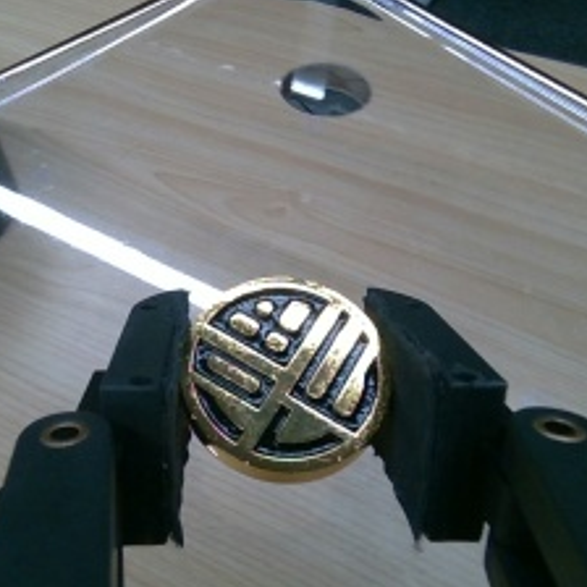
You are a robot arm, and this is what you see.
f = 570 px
Q: To grasp the round gold-and-black knob @ (281, 373), what opening width is needed? Tell me briefly.
A: 30 mm
Q: How far does the camera sit from the round gold-and-black knob @ (281, 373)? Tell me briefly.
A: 86 mm from the camera.
